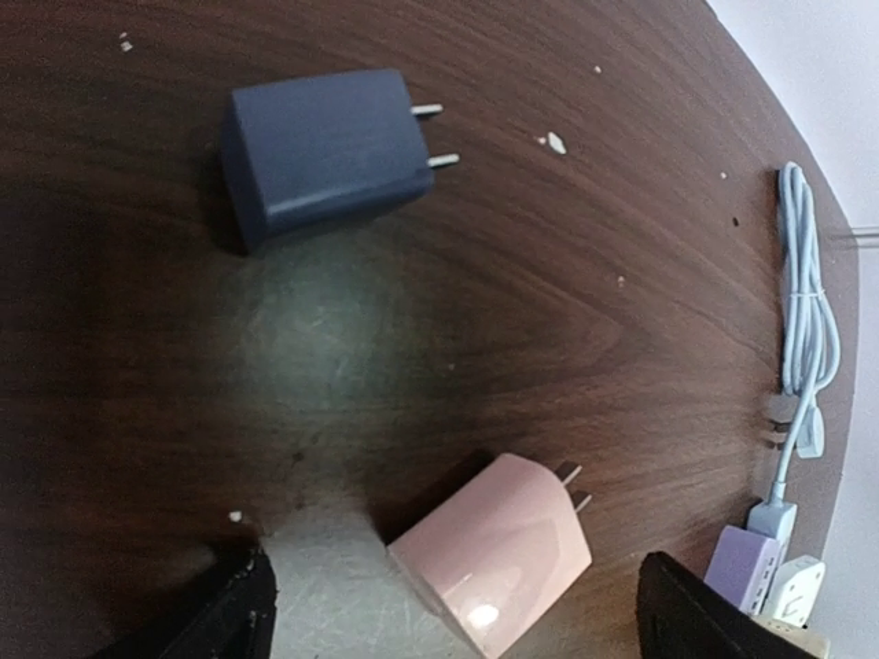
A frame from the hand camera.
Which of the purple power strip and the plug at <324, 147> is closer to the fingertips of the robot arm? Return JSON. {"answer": "plug"}
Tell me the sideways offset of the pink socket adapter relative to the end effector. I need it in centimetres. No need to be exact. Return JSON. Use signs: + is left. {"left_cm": -1}
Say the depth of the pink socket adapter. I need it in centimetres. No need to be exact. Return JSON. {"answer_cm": 10}
